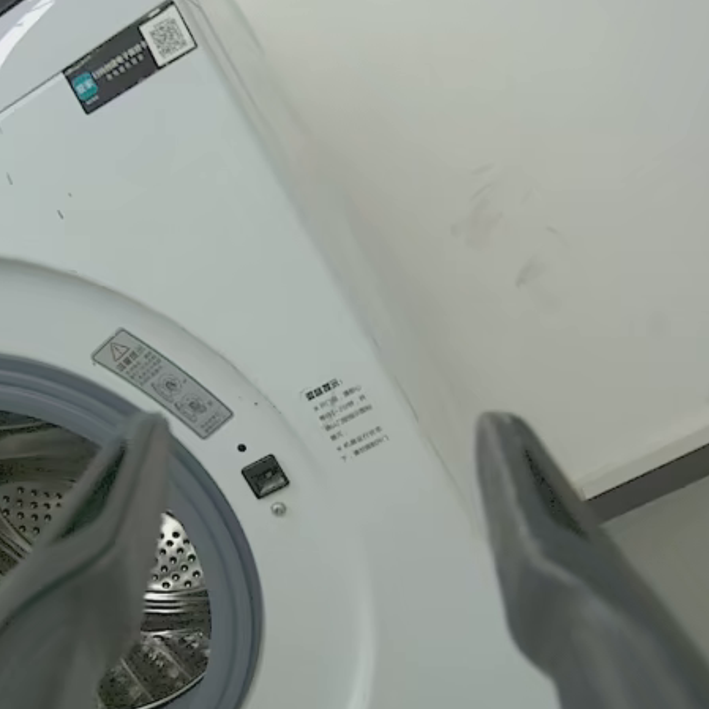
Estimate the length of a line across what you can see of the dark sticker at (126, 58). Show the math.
Actual size ≈ 6.6 cm
Edge pixels: (74, 91), (185, 22)
Size in pixels = √((185 - 74)² + (91 - 22)²) = 131 px
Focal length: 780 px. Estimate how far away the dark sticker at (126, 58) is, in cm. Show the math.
Distance = focal length × actual size / size in pixels = 780 × 6.6 / 131 = 39.3 cm
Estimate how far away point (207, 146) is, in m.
0.398
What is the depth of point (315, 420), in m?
0.439
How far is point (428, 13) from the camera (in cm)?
93.3
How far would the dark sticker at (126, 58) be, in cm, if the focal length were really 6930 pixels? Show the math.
Distance = focal length × actual size / size in pixels = 6930 × 6.6 / 131 = 349.1 cm
